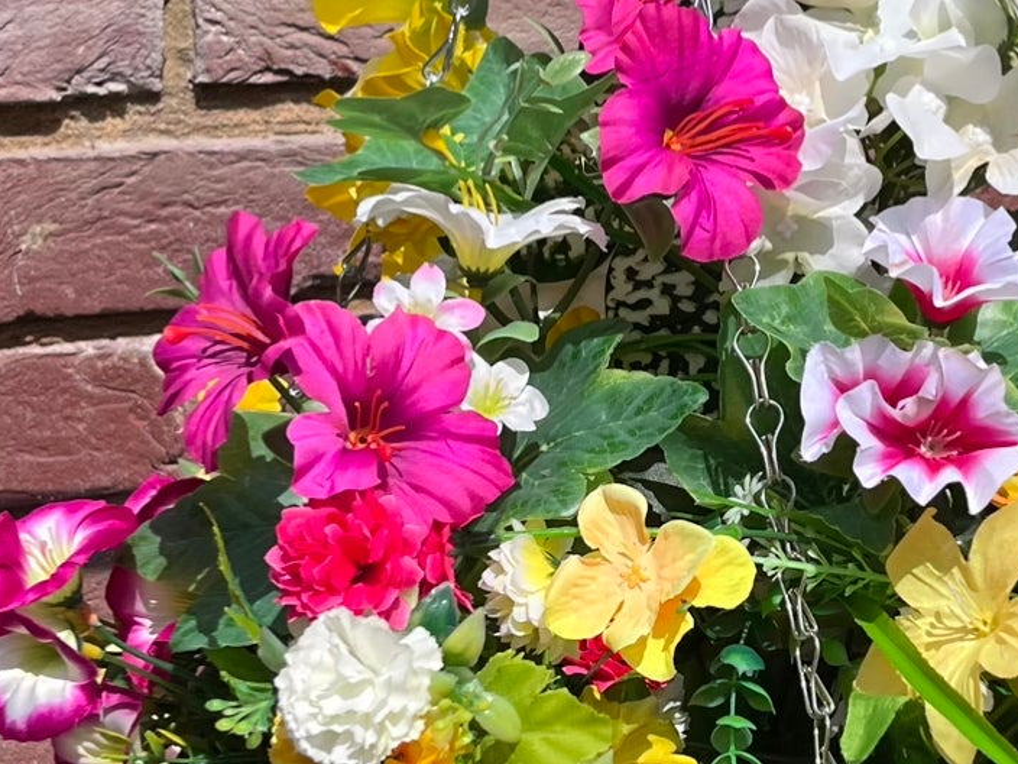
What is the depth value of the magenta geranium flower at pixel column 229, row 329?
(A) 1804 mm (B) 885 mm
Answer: (B)
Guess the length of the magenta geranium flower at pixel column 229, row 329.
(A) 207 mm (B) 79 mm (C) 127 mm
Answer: (B)
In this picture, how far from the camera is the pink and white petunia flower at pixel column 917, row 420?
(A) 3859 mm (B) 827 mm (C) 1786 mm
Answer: (B)
